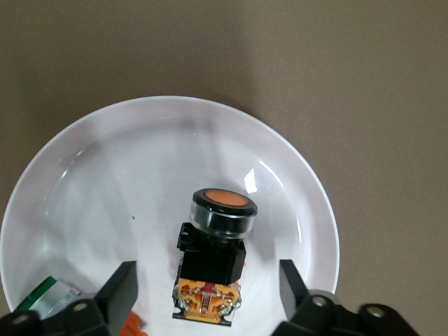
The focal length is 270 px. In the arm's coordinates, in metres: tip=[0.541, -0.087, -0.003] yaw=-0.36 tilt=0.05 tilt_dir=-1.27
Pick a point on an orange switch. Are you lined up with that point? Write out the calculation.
Orange switch: at (213, 255)
Going straight down, the gripper lands at: (207, 267)
Offset right in the image ~ 0.004 m
Offset up in the image ~ 0.020 m
Image right, in the arm's axes = (cos(yaw), sin(yaw)) = (cos(-0.36), sin(-0.36)) = (0.936, -0.352)
Image up, in the arm's axes = (-sin(yaw), cos(yaw)) = (0.352, 0.936)
Move = offset right * image right + offset up * image up = 0.004 * (0.936, -0.352) + 0.020 * (0.352, 0.936) = (0.011, 0.017) m
Target = tip + move = (0.541, -0.087) + (0.011, 0.017) = (0.552, -0.070) m
Length of the move = sqrt(0.011**2 + 0.017**2) = 0.02025 m
Lined up (within 0.02 m)? 0.02025 >= 0.02, so no
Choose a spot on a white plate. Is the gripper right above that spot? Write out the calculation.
White plate: at (105, 183)
Going straight down, the gripper lands at: (207, 267)
Offset right in the image ~ -0.057 m
Offset up in the image ~ 0.053 m
Image right, in the arm's axes = (cos(yaw), sin(yaw)) = (cos(-0.36), sin(-0.36)) = (0.936, -0.352)
Image up, in the arm's axes = (-sin(yaw), cos(yaw)) = (0.352, 0.936)
Move = offset right * image right + offset up * image up = -0.057 * (0.936, -0.352) + 0.053 * (0.352, 0.936) = (-0.035, 0.070) m
Target = tip + move = (0.541, -0.087) + (-0.035, 0.070) = (0.506, -0.017) m
Length of the move = sqrt((-0.035)**2 + 0.070**2) = 0.078 m
Lined up (within 0.02 m)? 0.078 >= 0.02, so no
